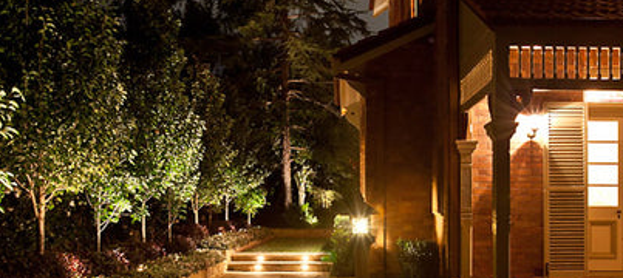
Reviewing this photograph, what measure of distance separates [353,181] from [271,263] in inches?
445

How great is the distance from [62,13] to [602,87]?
7.50 m

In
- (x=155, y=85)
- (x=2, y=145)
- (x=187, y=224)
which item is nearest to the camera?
(x=2, y=145)

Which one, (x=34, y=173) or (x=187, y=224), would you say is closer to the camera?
(x=34, y=173)

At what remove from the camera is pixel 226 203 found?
67.4ft

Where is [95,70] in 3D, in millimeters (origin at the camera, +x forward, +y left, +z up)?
(9194, 3337, 1058)

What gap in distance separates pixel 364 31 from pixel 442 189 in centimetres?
1718

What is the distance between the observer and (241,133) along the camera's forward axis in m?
24.0

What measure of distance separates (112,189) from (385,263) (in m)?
4.83

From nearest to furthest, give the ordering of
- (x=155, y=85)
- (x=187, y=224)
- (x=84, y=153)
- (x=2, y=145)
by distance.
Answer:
(x=2, y=145) < (x=84, y=153) < (x=155, y=85) < (x=187, y=224)

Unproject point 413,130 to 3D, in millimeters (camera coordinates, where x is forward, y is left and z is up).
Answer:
(10068, -1770, 145)

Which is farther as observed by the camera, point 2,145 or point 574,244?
point 574,244

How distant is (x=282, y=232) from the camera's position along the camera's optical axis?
23428 millimetres

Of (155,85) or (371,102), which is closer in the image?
(371,102)

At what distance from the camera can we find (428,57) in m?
10.2

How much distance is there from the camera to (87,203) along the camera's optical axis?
36.1 feet

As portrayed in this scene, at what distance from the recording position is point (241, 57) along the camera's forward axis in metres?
25.9

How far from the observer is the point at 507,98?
7.04 metres

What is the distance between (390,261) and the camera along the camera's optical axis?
32.2 feet

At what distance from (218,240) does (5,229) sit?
766cm

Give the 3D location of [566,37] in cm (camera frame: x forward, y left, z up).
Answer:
(707, -311, 123)

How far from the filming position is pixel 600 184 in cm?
907

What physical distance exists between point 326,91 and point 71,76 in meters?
17.1
